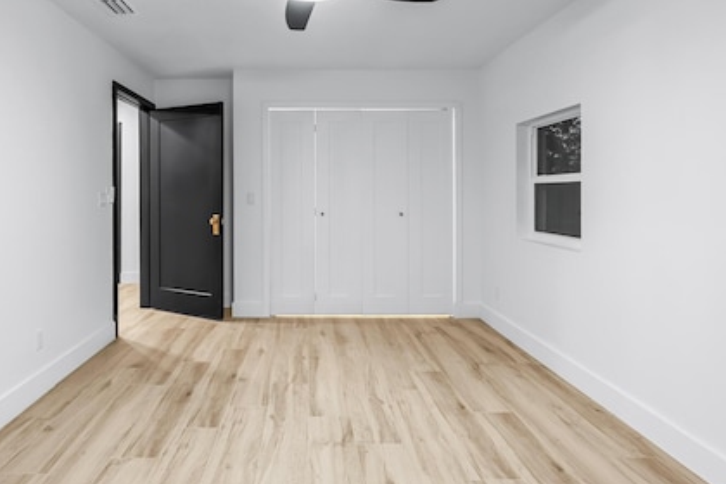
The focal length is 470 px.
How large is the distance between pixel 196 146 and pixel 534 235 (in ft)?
10.2

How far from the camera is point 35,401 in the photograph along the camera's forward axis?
255 centimetres

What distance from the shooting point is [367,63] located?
420cm

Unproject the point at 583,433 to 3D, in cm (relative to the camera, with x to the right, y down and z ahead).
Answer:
(107, 93, 261)

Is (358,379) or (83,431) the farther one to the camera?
(358,379)

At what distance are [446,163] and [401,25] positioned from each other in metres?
1.72

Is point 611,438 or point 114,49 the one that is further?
point 114,49

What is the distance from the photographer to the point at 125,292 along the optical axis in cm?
560

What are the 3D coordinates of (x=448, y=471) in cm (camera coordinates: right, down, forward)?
(34, 97, 217)

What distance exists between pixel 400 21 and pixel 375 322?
105 inches

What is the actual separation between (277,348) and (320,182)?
1693 millimetres

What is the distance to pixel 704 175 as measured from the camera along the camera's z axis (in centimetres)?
222

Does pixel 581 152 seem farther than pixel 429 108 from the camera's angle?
No

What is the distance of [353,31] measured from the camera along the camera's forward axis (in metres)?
3.36

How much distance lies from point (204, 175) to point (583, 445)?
3535 mm

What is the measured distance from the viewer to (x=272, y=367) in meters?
3.29

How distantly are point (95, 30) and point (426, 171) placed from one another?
10.3 ft

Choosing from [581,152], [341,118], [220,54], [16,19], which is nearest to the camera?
[16,19]

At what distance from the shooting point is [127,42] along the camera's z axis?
334cm

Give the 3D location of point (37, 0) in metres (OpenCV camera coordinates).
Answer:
(-1.91, -1.41, 2.39)

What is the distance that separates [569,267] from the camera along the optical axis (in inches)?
129

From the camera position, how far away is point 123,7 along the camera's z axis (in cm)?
268

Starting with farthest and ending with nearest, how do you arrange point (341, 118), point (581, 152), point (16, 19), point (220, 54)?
point (341, 118) > point (220, 54) > point (581, 152) > point (16, 19)
